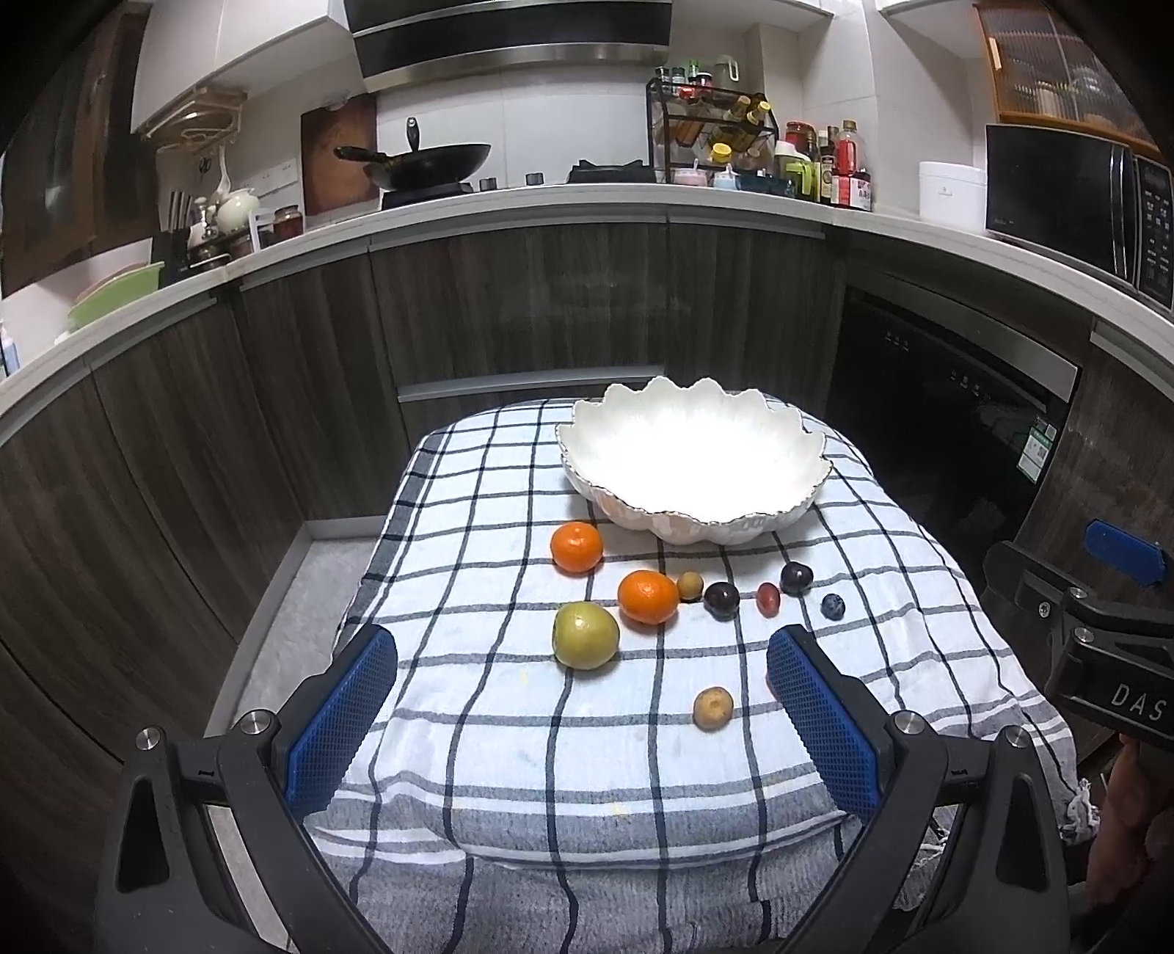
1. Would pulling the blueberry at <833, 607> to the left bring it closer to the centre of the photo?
yes
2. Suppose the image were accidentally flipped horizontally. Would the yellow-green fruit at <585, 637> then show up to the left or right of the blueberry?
right
